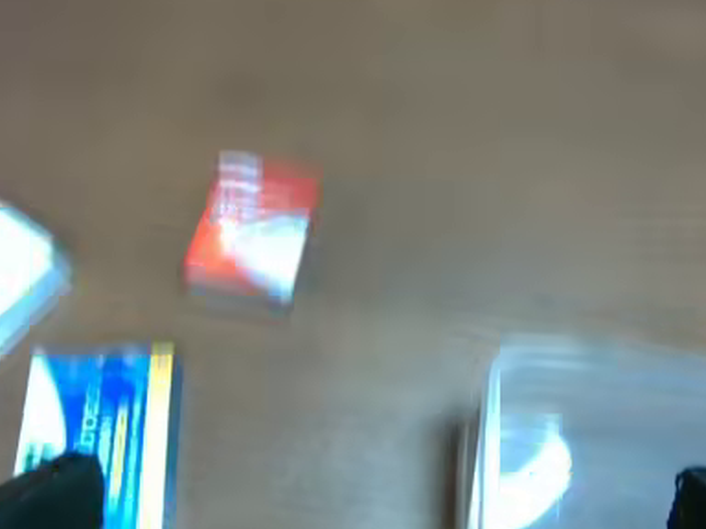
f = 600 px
**Question:** How far does the spot at pixel column 116, row 469 sit from the spot at pixel column 13, row 513?
Options: 15.5cm | 27.8cm
**Answer:** 27.8cm

**Question:** At what distance from the camera does the spot at pixel column 464, row 22 appear?
Options: 148.9cm | 52.5cm | 88.4cm | 250.5cm
**Answer:** 52.5cm

**Question:** How far away does the spot at pixel column 153, row 327 sit from the point where this was shot?
Options: 39.2cm | 83.8cm
**Answer:** 39.2cm

